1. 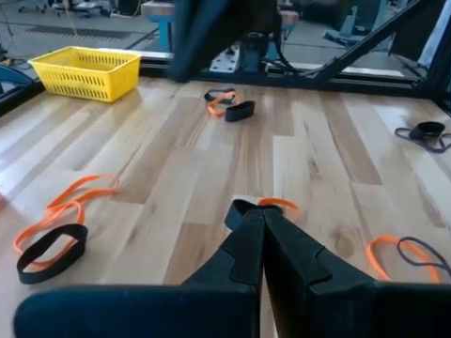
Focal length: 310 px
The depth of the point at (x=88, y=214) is 30.1 cm.
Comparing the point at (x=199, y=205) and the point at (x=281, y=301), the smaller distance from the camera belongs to the point at (x=281, y=301).
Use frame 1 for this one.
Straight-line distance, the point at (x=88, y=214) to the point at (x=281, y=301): 26.9 cm.
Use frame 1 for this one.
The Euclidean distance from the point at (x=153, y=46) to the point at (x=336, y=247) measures 381.3 cm.
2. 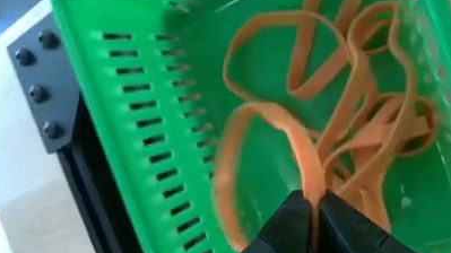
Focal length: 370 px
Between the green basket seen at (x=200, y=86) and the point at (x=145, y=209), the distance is 6.3 cm.
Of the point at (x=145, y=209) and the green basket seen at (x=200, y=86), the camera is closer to the point at (x=145, y=209).
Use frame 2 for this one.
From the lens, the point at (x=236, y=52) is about 16.1 cm away.
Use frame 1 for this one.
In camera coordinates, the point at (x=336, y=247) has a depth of 27.4 cm.
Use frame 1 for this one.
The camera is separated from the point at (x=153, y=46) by 363.8 cm.
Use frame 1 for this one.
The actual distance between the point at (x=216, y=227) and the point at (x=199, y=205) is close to 3.7 cm.
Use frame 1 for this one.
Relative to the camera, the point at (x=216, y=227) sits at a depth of 29.1 cm.
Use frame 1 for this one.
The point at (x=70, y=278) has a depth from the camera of 24.3 cm.
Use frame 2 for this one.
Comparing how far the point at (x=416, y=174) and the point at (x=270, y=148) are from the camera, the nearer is the point at (x=416, y=174).
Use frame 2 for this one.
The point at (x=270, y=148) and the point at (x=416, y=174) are 6.1 cm apart.
